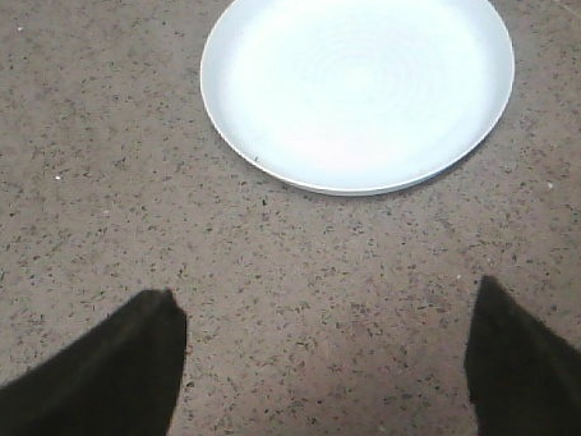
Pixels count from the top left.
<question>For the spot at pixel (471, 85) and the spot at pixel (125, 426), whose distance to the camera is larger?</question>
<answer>the spot at pixel (471, 85)</answer>
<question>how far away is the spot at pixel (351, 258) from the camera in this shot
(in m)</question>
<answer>0.324 m</answer>
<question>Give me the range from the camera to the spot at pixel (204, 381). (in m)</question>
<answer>0.304 m</answer>
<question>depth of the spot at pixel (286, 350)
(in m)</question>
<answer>0.305 m</answer>
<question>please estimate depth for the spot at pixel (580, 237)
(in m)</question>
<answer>0.314 m</answer>
